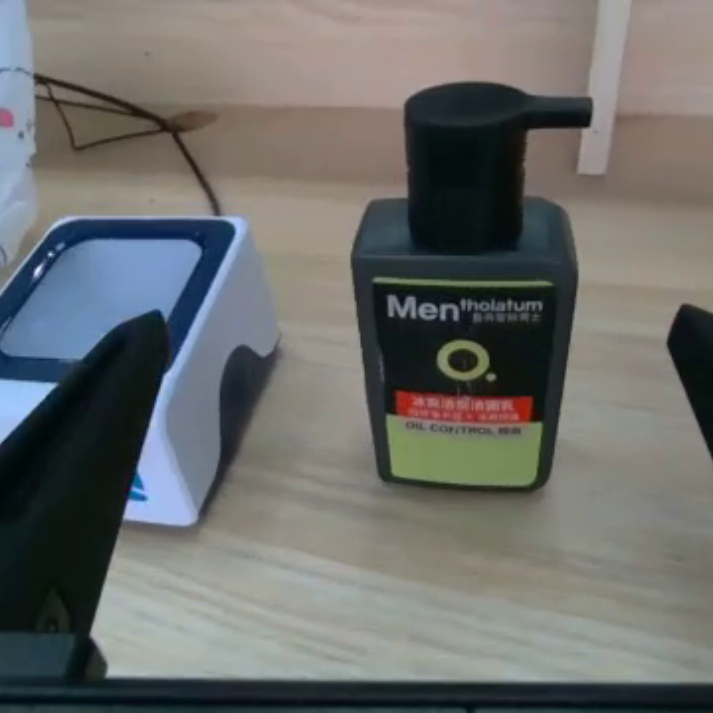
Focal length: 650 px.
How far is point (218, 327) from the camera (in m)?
0.239
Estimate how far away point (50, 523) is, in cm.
7.7
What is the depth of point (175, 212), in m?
0.432
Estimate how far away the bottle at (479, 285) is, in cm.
17.6
